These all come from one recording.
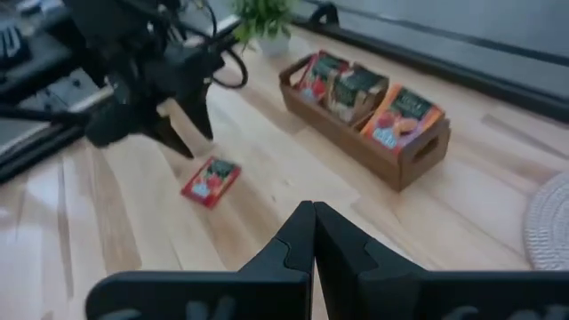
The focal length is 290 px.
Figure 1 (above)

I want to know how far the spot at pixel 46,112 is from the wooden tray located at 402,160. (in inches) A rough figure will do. 26
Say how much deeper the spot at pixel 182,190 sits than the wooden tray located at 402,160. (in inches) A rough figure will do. 5
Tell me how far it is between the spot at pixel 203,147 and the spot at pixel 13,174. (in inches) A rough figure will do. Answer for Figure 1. 17
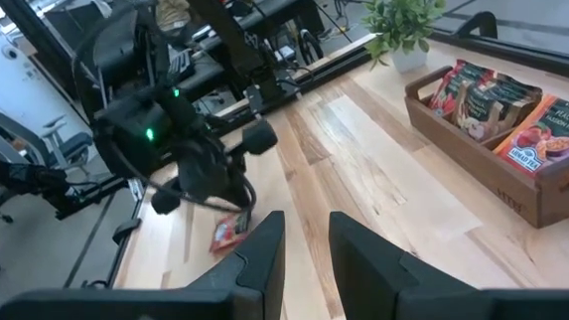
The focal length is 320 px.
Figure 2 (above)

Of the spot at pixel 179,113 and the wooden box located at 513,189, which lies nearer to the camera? wooden box located at 513,189
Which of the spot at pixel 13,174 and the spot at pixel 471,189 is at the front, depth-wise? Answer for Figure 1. spot at pixel 471,189
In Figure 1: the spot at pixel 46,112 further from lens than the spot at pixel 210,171 yes
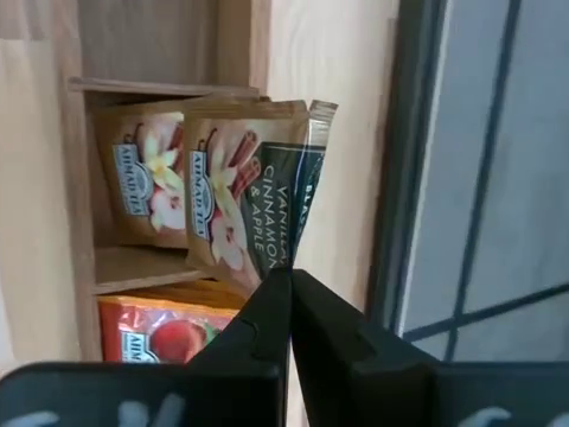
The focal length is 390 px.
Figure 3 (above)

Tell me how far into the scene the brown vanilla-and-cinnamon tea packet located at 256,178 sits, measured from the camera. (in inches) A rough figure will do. 4
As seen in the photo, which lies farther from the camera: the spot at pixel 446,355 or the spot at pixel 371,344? spot at pixel 446,355
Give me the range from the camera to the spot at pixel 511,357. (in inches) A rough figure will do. 93
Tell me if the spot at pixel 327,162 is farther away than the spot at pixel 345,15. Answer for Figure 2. no
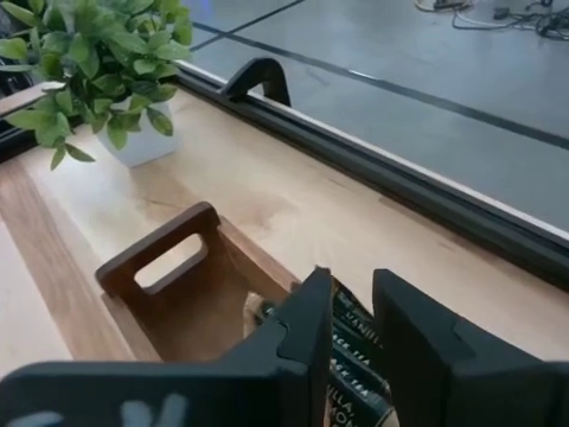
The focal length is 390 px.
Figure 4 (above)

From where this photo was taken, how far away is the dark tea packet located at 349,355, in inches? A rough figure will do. 6
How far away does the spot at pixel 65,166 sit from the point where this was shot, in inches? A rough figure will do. 16
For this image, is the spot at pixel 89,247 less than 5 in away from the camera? no
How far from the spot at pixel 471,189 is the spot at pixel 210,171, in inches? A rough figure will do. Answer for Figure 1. 13
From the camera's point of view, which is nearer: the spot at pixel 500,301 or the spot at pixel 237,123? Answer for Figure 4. spot at pixel 500,301
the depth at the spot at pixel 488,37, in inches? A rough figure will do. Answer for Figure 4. 93
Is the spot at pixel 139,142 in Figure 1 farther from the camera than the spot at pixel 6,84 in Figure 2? no
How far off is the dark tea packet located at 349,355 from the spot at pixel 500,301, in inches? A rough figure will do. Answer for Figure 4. 5
